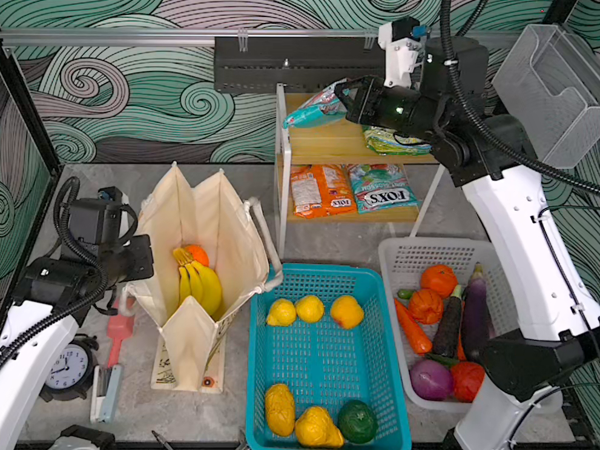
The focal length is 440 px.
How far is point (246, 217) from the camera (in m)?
0.776
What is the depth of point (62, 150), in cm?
123.7
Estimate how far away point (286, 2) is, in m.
0.929
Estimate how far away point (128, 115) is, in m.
1.160
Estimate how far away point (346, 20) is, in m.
0.958
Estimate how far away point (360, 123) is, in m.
0.598
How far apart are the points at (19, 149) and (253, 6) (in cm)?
67.0
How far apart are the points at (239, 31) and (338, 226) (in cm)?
51.7
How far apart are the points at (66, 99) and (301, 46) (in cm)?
59.8
